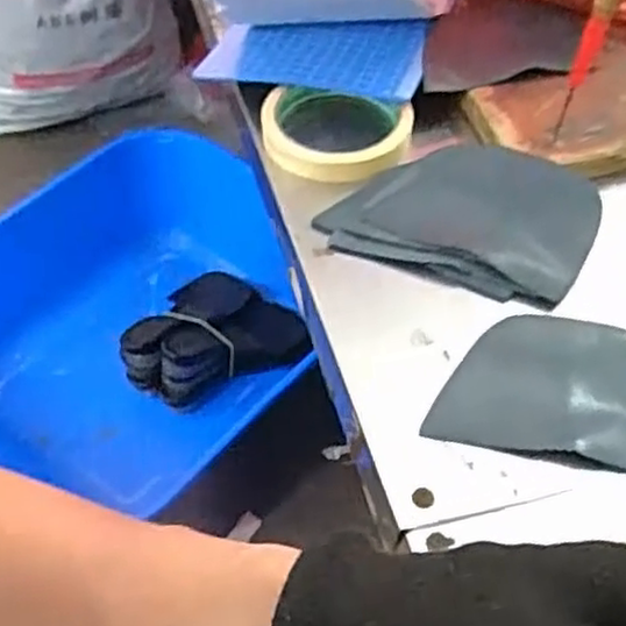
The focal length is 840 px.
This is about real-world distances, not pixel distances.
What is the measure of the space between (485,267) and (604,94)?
16.2 cm

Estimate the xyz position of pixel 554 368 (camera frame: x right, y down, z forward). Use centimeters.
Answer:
(11.9, 2.7, 41.1)

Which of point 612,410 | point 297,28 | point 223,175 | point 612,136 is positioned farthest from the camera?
point 223,175

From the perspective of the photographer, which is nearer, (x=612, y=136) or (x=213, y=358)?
(x=612, y=136)

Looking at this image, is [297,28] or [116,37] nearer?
[297,28]

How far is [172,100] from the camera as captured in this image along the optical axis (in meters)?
1.707

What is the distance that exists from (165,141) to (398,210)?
3.088ft

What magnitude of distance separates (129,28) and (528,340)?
127.3 cm

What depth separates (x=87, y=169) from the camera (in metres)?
1.370

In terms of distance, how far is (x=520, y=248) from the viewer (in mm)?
465

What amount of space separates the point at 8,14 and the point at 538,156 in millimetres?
1215

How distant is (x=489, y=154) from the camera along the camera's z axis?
495 millimetres

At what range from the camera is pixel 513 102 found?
0.529 metres

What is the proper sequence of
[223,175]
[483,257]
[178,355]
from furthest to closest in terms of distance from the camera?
[223,175], [178,355], [483,257]

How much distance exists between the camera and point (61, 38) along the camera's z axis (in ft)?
4.818

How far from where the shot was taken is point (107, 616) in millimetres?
243

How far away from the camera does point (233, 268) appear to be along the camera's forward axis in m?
1.427

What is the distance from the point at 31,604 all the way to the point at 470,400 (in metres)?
0.230

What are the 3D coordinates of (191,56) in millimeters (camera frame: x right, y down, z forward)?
(-230, -486, 1604)

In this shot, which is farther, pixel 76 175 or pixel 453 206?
pixel 76 175

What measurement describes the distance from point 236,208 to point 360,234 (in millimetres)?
925

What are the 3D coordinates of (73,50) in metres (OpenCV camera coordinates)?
(-0.419, -0.460, 1.485)

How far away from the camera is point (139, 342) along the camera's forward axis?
1.206 metres
